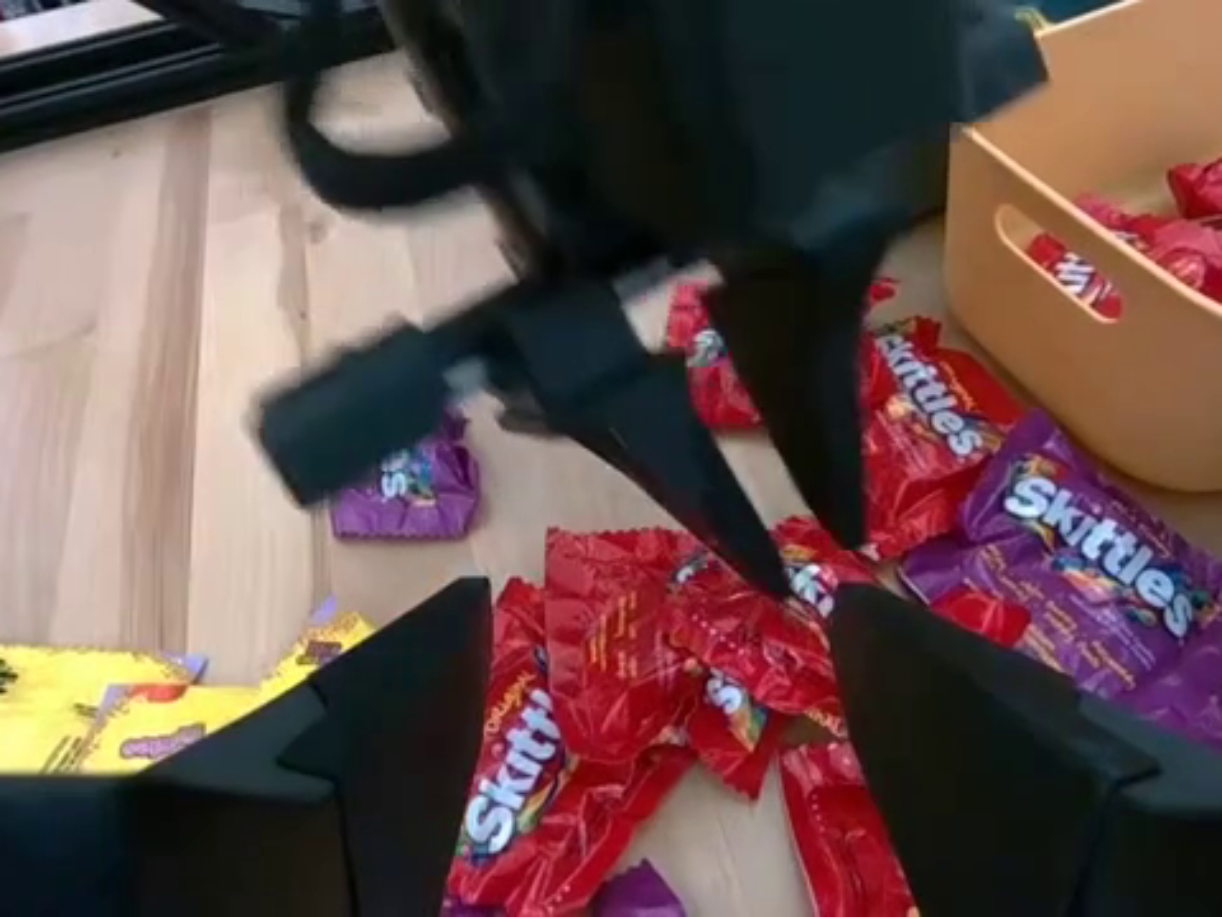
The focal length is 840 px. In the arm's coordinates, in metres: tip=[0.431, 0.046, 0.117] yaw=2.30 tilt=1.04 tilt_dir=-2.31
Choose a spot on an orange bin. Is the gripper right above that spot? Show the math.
Orange bin: at (1200, 393)
Spot straight below the gripper: (725, 847)
Gap right in the image ≈ 0.128 m
Gap up in the image ≈ 0.088 m
Image right, in the arm's axes = (cos(yaw), sin(yaw)) = (cos(2.30), sin(2.30)) = (-0.666, 0.746)
Image up, in the arm's axes = (-sin(yaw), cos(yaw)) = (-0.746, -0.666)
Move = gap right * image right + gap up * image up = 0.128 * (-0.666, 0.746) + 0.088 * (-0.746, -0.666) = (-0.151, 0.037) m
Goal = tip + move = (0.431, 0.046) + (-0.151, 0.037) = (0.280, 0.083) m
Distance to move = sqrt((-0.151)^2 + 0.037^2) = 0.155 m
Lined up (within 0.02 m)? 0.155 >= 0.02, so no
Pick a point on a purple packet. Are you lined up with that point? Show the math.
Purple packet: at (1141, 610)
Spot straight below the gripper: (725, 847)
Gap right in the image ≈ 0.115 m
Gap up in the image ≈ 0.053 m
Image right, in the arm's axes = (cos(yaw), sin(yaw)) = (cos(2.30), sin(2.30)) = (-0.666, 0.746)
Image up, in the arm's axes = (-sin(yaw), cos(yaw)) = (-0.746, -0.666)
Move = gap right * image right + gap up * image up = 0.115 * (-0.666, 0.746) + 0.053 * (-0.746, -0.666) = (-0.116, 0.050) m
Goal = tip + move = (0.431, 0.046) + (-0.116, 0.050) = (0.315, 0.096) m
Distance to move = sqrt((-0.116)^2 + 0.050^2) = 0.126 m
Lined up (within 0.02 m)? 0.126 >= 0.02, so no
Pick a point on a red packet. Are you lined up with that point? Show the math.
Red packet: at (843, 844)
Spot straight below the gripper: (725, 847)
Gap right in the image ≈ 0.028 m
Gap up in the image ≈ -0.002 m
Image right, in the arm's axes = (cos(yaw), sin(yaw)) = (cos(2.30), sin(2.30)) = (-0.666, 0.746)
Image up, in the arm's axes = (-sin(yaw), cos(yaw)) = (-0.746, -0.666)
Move = gap right * image right + gap up * image up = 0.028 * (-0.666, 0.746) + (-0.002) * (-0.746, -0.666) = (-0.017, 0.022) m
Goal = tip + move = (0.431, 0.046) + (-0.017, 0.022) = (0.414, 0.068) m
Distance to move = sqrt((-0.017)^2 + 0.022^2) = 0.028 m
Lined up (within 0.02 m)? 0.028 >= 0.02, so no
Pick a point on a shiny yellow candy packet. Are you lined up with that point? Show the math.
Shiny yellow candy packet: at (1, 722)
Spot straight below the gripper: (725, 847)
Gap right in the image ≈ -0.199 m
Gap up in the image ≈ 0.034 m
Image right, in the arm's axes = (cos(yaw), sin(yaw)) = (cos(2.30), sin(2.30)) = (-0.666, 0.746)
Image up, in the arm's axes = (-sin(yaw), cos(yaw)) = (-0.746, -0.666)
Move = gap right * image right + gap up * image up = -0.199 * (-0.666, 0.746) + 0.034 * (-0.746, -0.666) = (0.107, -0.171) m
Goal = tip + move = (0.431, 0.046) + (0.107, -0.171) = (0.538, -0.125) m
Distance to move = sqrt(0.107^2 + (-0.171)^2) = 0.202 m
Lined up (within 0.02 m)? 0.202 >= 0.02, so no
